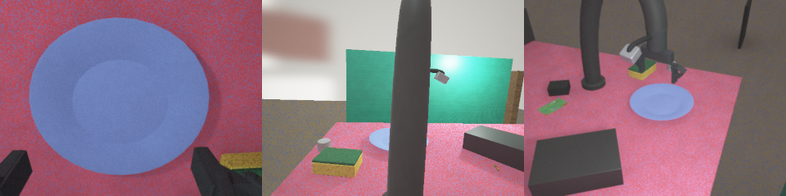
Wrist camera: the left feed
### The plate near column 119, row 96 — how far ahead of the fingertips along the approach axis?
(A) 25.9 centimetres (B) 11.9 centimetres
(B)

